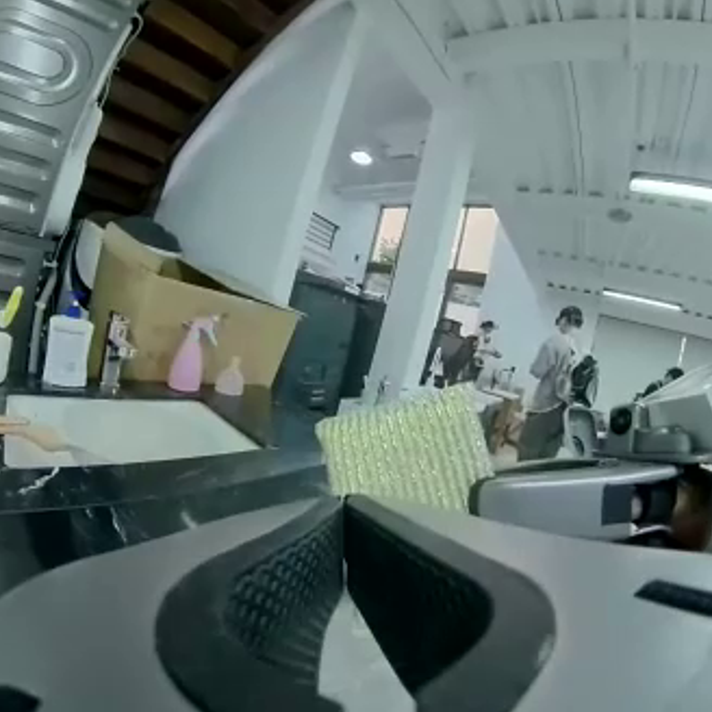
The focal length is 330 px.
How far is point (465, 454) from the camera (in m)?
0.159
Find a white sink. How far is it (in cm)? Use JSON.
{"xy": [124, 428], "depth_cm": 54.6}
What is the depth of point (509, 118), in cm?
202.7
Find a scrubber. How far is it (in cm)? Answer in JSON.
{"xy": [407, 446], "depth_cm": 16.7}
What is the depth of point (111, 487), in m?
0.340
